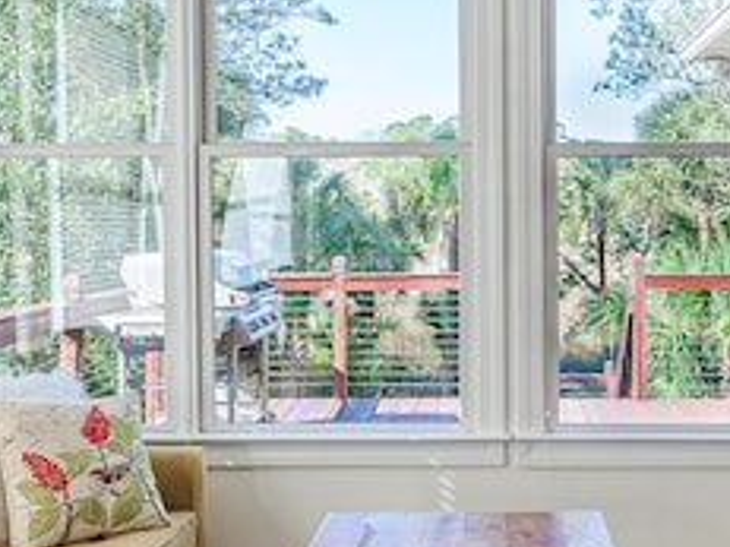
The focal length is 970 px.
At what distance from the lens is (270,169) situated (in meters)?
3.20

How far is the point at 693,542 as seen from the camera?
2989 mm

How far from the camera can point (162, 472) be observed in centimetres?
288

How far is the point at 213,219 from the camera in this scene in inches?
127

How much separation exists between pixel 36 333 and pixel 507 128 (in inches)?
64.2

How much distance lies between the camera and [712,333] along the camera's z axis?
3011 millimetres

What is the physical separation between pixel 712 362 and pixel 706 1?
116cm

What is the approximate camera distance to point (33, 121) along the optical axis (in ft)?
10.8

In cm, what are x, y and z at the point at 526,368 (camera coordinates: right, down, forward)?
(52, 30, 305)

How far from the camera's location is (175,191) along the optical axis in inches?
126

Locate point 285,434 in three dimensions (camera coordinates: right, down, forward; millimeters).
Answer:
(-226, 500, 3203)

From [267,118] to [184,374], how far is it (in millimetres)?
853

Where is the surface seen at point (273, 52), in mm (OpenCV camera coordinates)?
(-279, -718, 3178)

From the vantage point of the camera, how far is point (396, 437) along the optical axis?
3.13 m

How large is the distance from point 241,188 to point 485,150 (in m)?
0.79

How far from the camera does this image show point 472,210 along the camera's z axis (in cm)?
308

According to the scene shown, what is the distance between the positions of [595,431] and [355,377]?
31.0 inches

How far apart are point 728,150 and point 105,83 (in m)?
2.00
